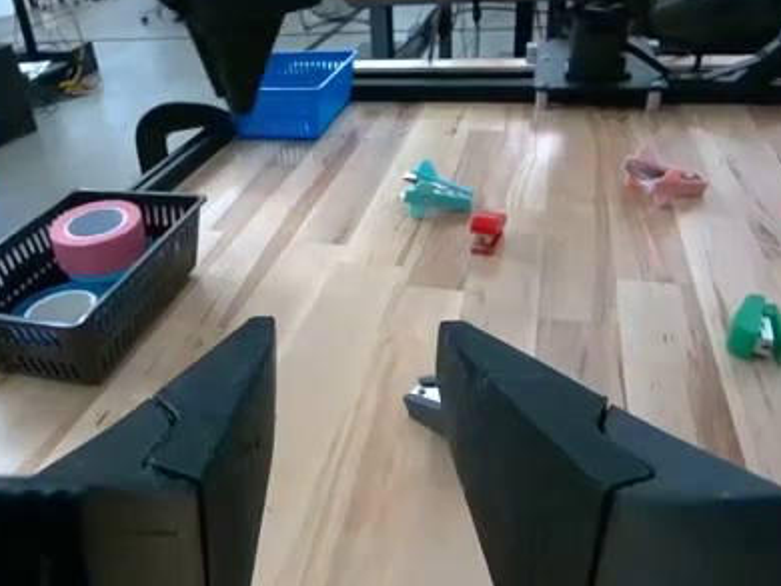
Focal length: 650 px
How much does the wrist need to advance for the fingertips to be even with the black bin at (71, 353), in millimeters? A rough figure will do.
213 millimeters

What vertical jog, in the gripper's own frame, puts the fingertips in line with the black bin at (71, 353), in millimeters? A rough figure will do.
down 118 millimeters

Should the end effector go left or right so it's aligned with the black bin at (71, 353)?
left

